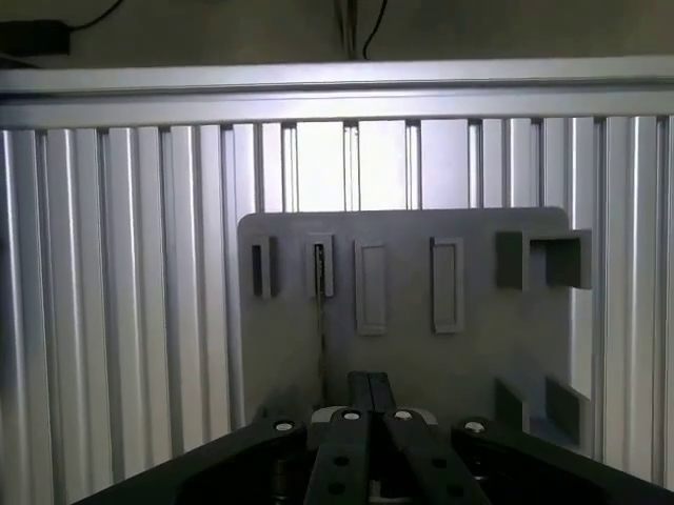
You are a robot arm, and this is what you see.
### Say how far the ram at 318,317 is from point 253,241.
1) 63 mm
2) 99 mm
1) 63 mm

### Guess how far the ram at 318,317 is from the lens.
1) 518 mm
2) 260 mm
2) 260 mm

### what depth is point 469,109 at
1) 263 mm
2) 138 mm
1) 263 mm

